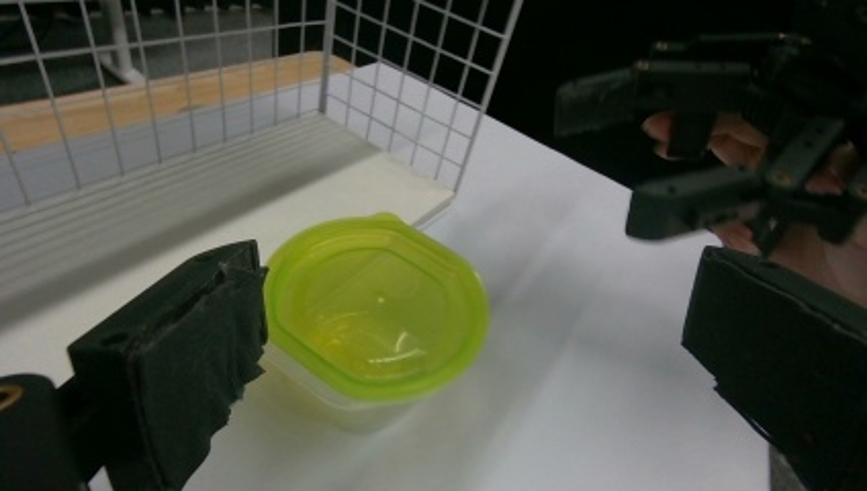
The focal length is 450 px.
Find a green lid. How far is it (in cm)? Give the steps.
Location: (377, 301)
Endpoints: (283, 247), (463, 367)
Size in pixels = sqrt((463 - 283)^2 + (367 - 247)^2) = 216 px
Real size: about 10.0 cm
Depth = focal length * real size / size in pixels = 450 * 10.0 / 216 = 20.8 cm
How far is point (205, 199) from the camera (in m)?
0.289
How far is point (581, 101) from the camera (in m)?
0.213
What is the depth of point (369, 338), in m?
0.197
